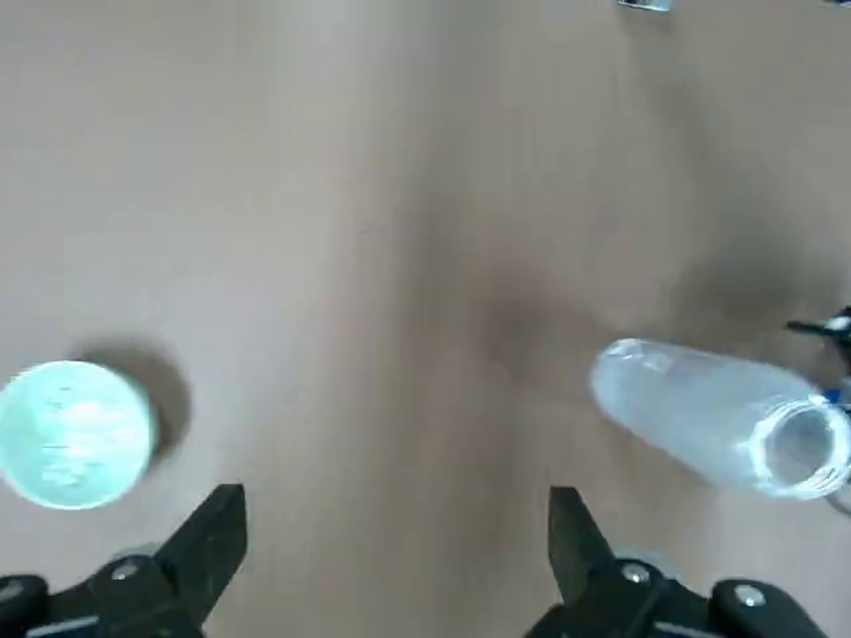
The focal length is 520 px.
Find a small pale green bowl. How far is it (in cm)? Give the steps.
Position in the image: (77, 424)
Edges: (78, 362), (78, 509)
Apparent size = 509 - 362 = 147 px
Real size: about 13.4 cm
Distance from the camera = focal length * real size / apparent size = 520 * 13.4 / 147 = 47.4 cm
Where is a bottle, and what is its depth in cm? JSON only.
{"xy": [742, 422], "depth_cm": 29.9}
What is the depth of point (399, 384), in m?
0.523
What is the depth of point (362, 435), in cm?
52.3
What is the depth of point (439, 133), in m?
0.509
